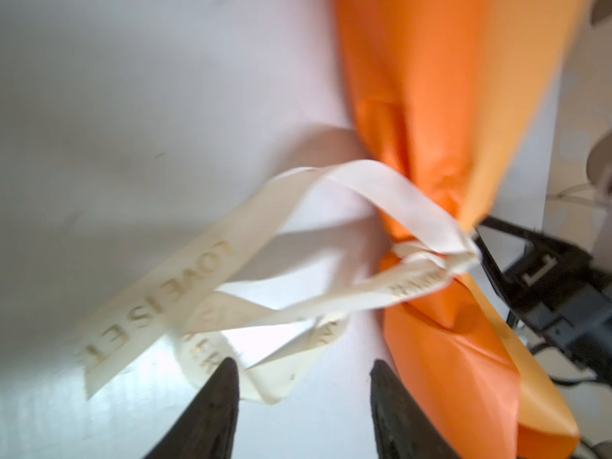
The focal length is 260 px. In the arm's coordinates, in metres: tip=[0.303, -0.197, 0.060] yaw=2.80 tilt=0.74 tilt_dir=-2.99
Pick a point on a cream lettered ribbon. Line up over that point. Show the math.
Cream lettered ribbon: pixel (172, 300)
Spot straight below the gripper: (238, 320)
Error right in the picture: about -0.029 m
Error up in the picture: about 0.015 m
Picture right, in the arm's axes = (cos(yaw), sin(yaw)) = (cos(2.80), sin(2.80)) = (-0.942, 0.335)
Picture up, in the arm's axes = (-sin(yaw), cos(yaw)) = (-0.335, -0.942)
Move = error right * picture right + error up * picture up = -0.029 * (-0.942, 0.335) + 0.015 * (-0.335, -0.942) = (0.022, -0.024) m
Target = tip + move = (0.303, -0.197) + (0.022, -0.024) = (0.325, -0.221) m
Distance to move = sqrt(0.022^2 + (-0.024)^2) = 0.033 m
Lined up to begin with (within 0.02 m)? 0.033 >= 0.02, so no
